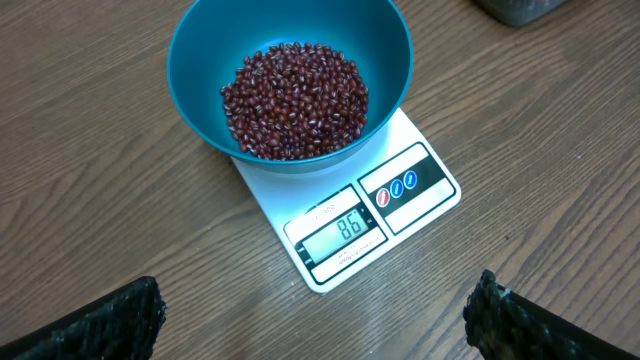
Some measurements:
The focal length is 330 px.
The distance between the lens and the bowl at (227, 29) is 26.5 cm.
Taken left-right from the claw, the bowl at (227, 29) is located 7.7 cm left.
The along-axis distance from the fingertips to the display at (347, 228) works out to 15.1 cm.
Relative to the end effector, the display at (347, 228) falls on the right.
